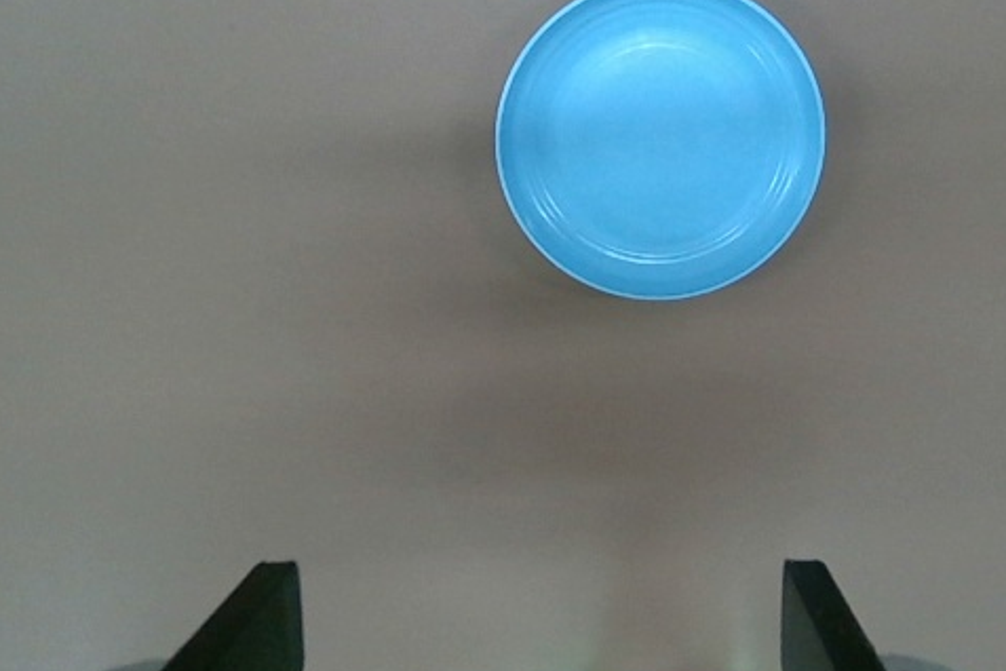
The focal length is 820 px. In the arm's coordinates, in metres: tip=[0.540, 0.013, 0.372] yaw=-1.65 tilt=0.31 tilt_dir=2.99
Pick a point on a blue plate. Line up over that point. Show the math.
Blue plate: pixel (661, 110)
Spot straight below the gripper: (590, 138)
Gap right in the image: about 0.044 m
Gap up in the image: about 0.017 m
Image right, in the arm's axes = (cos(yaw), sin(yaw)) = (cos(-1.65), sin(-1.65)) = (-0.079, -0.997)
Image up, in the arm's axes = (-sin(yaw), cos(yaw)) = (0.997, -0.079)
Move = gap right * image right + gap up * image up = 0.044 * (-0.079, -0.997) + 0.017 * (0.997, -0.079) = (0.013, -0.045) m
Goal = tip + move = (0.540, 0.013) + (0.013, -0.045) = (0.553, -0.032) m
Distance to move = sqrt(0.013^2 + (-0.045)^2) = 0.047 m
Lined up already (within 0.02 m)? 0.047 >= 0.02, so no
